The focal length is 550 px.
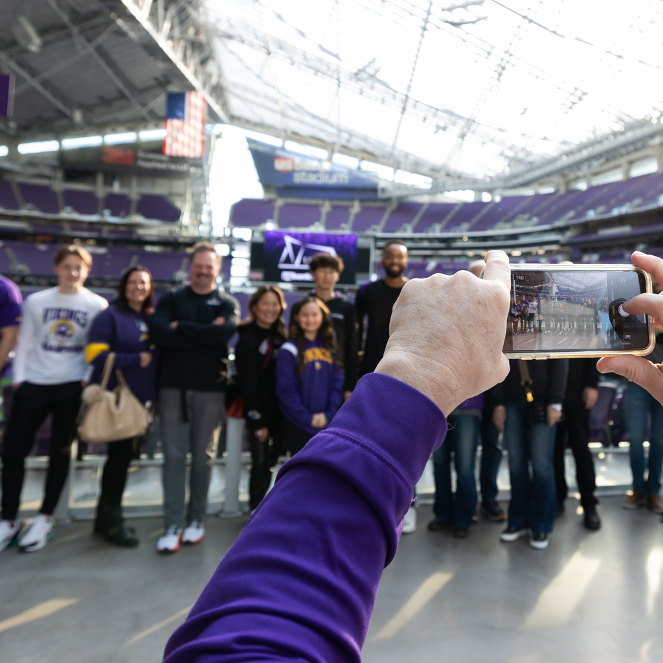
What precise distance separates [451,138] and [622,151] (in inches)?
263

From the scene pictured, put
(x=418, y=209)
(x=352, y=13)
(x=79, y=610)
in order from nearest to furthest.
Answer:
(x=79, y=610), (x=352, y=13), (x=418, y=209)

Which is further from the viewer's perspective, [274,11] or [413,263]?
[413,263]

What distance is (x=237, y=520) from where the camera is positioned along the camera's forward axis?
3.97m

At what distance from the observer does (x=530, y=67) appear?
46.1 ft

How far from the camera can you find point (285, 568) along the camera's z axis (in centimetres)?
54

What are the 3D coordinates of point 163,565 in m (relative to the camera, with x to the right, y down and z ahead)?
(-0.95, 1.29, 3.29)

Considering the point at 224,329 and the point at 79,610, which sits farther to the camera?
the point at 224,329

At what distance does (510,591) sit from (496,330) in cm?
277

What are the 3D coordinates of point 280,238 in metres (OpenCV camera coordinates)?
(-0.75, -1.41, 8.09)

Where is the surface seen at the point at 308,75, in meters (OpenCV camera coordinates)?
(-0.89, -9.94, 20.25)

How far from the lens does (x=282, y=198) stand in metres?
31.5

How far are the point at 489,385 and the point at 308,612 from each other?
1.19ft

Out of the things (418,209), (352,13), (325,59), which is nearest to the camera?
(352,13)

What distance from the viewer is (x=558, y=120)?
17.1 m

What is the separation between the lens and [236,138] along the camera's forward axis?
29.5m

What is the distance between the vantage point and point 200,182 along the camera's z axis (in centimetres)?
2796

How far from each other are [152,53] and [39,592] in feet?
60.4

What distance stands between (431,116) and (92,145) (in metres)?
16.0

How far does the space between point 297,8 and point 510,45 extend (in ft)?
20.5

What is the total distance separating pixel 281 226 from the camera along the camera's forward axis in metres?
30.6

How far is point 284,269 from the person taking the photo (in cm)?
808

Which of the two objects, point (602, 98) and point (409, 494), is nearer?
point (409, 494)
